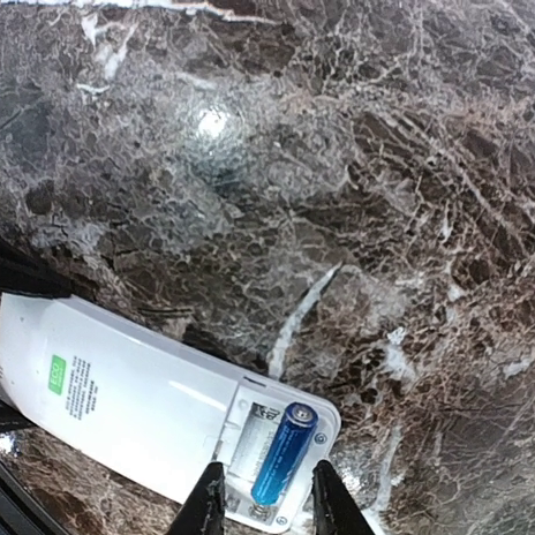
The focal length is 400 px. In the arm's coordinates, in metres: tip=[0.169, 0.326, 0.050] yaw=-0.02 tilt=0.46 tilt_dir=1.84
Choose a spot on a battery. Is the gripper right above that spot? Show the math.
Battery: pixel (299, 421)
Where the gripper would land: (278, 446)
Error right in the picture ≈ 0.006 m
Error up in the picture ≈ 0.008 m
Picture right, in the arm's axes = (cos(yaw), sin(yaw)) = (cos(-0.02), sin(-0.02)) = (1.000, -0.020)
Picture up, in the arm's axes = (-sin(yaw), cos(yaw)) = (0.020, 1.000)
Move = error right * picture right + error up * picture up = 0.006 * (1.000, -0.020) + 0.008 * (0.020, 1.000) = (0.006, 0.008) m
Target = tip + move = (0.169, 0.326) + (0.006, 0.008) = (0.175, 0.334) m
Distance to move = sqrt(0.006^2 + 0.008^2) = 0.010 m
Lined up (within 0.02 m)? 0.010 < 0.02, so yes
